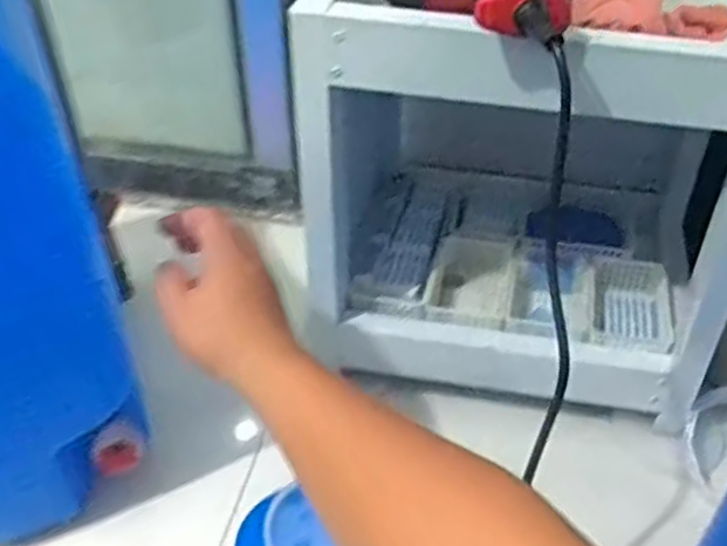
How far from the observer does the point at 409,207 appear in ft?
2.804

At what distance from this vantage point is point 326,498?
0.433 meters

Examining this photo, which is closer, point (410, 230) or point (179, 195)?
point (410, 230)

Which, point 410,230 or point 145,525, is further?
point 410,230

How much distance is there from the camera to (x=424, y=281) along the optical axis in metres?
0.765

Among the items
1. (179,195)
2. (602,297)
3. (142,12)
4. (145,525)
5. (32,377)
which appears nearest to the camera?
(32,377)

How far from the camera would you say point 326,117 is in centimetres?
59.8

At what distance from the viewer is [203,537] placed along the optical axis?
2.154ft

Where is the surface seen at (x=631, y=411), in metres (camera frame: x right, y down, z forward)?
(0.246, 0.127, 0.695)

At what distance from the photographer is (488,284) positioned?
2.597 ft

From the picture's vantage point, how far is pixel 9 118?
50.1cm

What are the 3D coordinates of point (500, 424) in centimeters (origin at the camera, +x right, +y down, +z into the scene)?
(13.1, 14.4, 72.9)

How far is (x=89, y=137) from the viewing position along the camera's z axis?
1.012 m

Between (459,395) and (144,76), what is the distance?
51.3cm

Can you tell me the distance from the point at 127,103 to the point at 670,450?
2.327 feet

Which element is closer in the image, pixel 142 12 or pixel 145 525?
pixel 145 525

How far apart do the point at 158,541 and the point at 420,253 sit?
1.213ft

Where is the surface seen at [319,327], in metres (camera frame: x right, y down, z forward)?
(-0.040, 0.051, 0.728)

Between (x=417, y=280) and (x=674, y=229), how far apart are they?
29.0 centimetres

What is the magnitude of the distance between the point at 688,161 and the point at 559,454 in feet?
1.086

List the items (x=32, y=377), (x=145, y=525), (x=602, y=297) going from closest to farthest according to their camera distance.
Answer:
(x=32, y=377) → (x=145, y=525) → (x=602, y=297)

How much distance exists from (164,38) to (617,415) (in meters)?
0.619

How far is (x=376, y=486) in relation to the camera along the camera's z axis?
0.402 meters
